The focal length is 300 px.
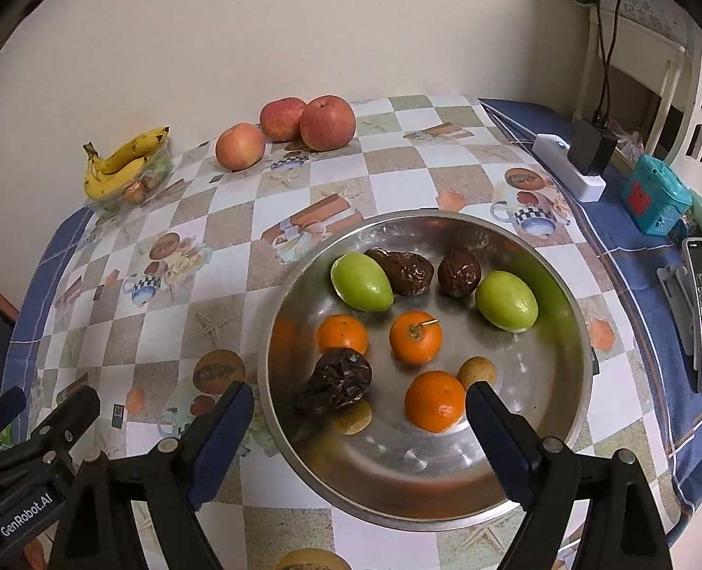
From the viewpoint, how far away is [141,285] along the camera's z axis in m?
0.291

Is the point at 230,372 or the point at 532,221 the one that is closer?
the point at 230,372

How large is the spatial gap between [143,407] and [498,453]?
0.921 ft

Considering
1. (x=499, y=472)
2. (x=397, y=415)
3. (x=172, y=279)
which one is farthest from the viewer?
(x=172, y=279)

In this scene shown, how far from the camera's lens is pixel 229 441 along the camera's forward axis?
81mm

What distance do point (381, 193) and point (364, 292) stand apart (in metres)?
0.132

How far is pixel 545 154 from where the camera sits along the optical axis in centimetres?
30.6

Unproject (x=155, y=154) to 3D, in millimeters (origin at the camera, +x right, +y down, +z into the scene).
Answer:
(-337, -232, 390)

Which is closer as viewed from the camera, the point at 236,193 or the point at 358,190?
the point at 358,190

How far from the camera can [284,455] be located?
0.149 metres

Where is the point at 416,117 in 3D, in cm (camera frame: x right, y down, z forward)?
(9.9, -26.2, 39.6)

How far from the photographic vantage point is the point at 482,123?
37.6 centimetres

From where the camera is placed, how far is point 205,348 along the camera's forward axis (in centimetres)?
23.3

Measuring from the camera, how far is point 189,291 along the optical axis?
0.893 feet

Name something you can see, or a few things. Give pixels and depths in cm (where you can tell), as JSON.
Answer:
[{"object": "charger", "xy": [575, 162], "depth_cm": 26.0}, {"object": "teal box", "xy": [654, 195]}, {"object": "steel bowl", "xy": [454, 475], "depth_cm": 15.2}]

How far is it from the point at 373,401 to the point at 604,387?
0.622ft

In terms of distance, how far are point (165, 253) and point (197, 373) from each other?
0.576 ft

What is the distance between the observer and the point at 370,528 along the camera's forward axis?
0.140 meters
